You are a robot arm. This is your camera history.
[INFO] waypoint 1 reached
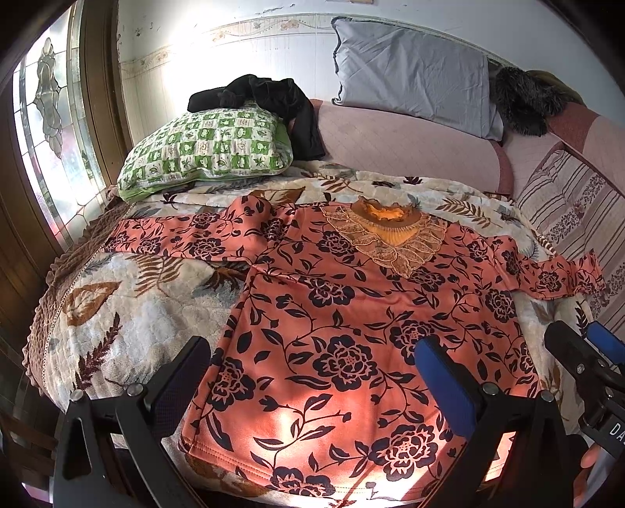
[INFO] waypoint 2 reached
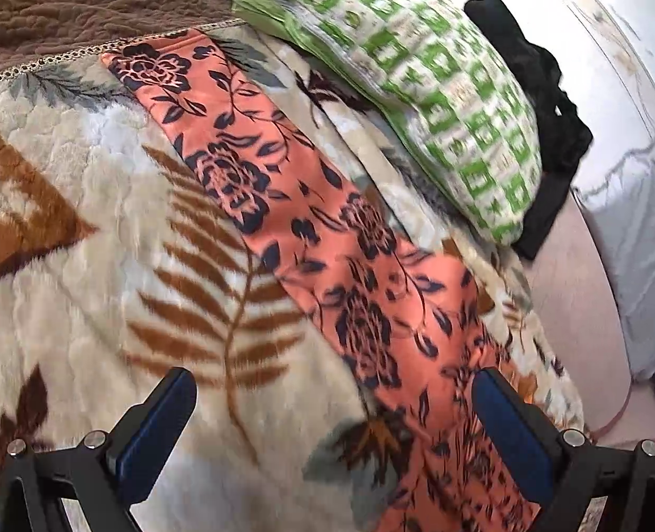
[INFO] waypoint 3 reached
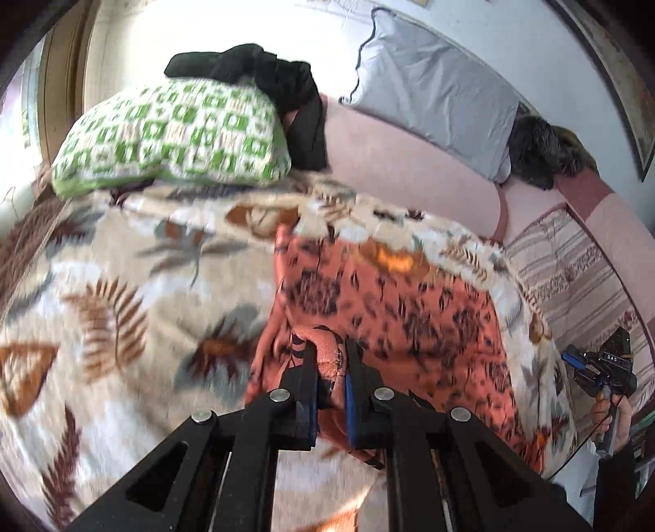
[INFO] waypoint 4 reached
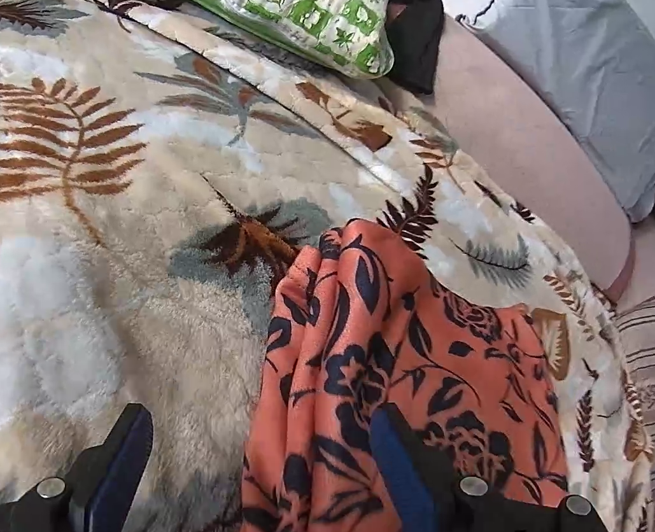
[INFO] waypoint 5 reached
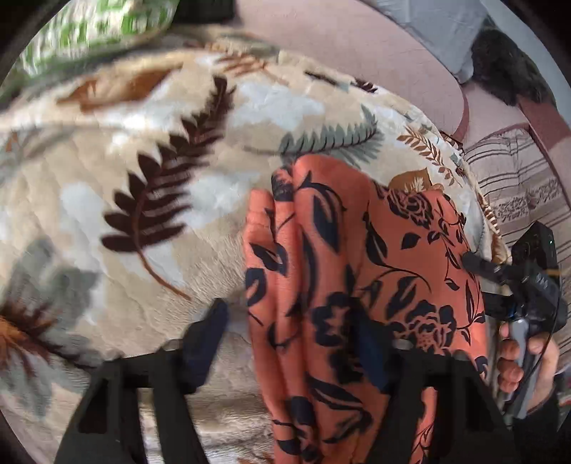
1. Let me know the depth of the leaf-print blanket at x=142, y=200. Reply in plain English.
Relative to the camera, the leaf-print blanket at x=142, y=200 sits at a depth of 4.9 in.
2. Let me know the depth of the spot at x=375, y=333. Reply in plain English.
The depth of the spot at x=375, y=333 is 3.2 in.
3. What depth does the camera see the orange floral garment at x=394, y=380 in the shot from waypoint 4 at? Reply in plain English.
The photo places the orange floral garment at x=394, y=380 in the shot from waypoint 4 at a depth of 7.1 in.
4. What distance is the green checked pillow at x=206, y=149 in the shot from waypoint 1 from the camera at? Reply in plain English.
The green checked pillow at x=206, y=149 in the shot from waypoint 1 lies at roughly 19.4 in from the camera.
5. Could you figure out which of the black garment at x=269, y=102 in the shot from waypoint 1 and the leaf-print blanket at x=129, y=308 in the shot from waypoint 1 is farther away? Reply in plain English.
Out of the black garment at x=269, y=102 in the shot from waypoint 1 and the leaf-print blanket at x=129, y=308 in the shot from waypoint 1, the one further from the camera is the black garment.
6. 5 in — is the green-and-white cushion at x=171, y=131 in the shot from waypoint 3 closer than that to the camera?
no
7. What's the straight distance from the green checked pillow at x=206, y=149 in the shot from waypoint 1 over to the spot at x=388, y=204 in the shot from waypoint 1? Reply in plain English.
Measured point to point, the green checked pillow at x=206, y=149 in the shot from waypoint 1 and the spot at x=388, y=204 in the shot from waypoint 1 are 18.2 in apart.
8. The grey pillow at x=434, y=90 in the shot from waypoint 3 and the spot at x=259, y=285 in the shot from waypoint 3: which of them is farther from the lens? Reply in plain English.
Out of the grey pillow at x=434, y=90 in the shot from waypoint 3 and the spot at x=259, y=285 in the shot from waypoint 3, the one further from the camera is the grey pillow at x=434, y=90 in the shot from waypoint 3.
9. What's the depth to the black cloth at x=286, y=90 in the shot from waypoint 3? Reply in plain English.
The photo places the black cloth at x=286, y=90 in the shot from waypoint 3 at a depth of 17.3 in.
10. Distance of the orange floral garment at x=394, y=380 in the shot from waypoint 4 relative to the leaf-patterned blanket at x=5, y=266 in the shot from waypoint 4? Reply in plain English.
In the real scene, the leaf-patterned blanket at x=5, y=266 in the shot from waypoint 4 and the orange floral garment at x=394, y=380 in the shot from waypoint 4 are separated by 7.3 in, point to point.
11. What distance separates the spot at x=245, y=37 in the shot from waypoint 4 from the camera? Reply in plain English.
The camera is separated from the spot at x=245, y=37 in the shot from waypoint 4 by 16.5 in.
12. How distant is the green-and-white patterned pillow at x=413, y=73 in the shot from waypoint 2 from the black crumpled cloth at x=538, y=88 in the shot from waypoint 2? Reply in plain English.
The direct distance between the black crumpled cloth at x=538, y=88 in the shot from waypoint 2 and the green-and-white patterned pillow at x=413, y=73 in the shot from waypoint 2 works out to 11.7 in.
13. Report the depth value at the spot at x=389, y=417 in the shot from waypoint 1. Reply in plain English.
The photo places the spot at x=389, y=417 in the shot from waypoint 1 at a depth of 8.6 in.
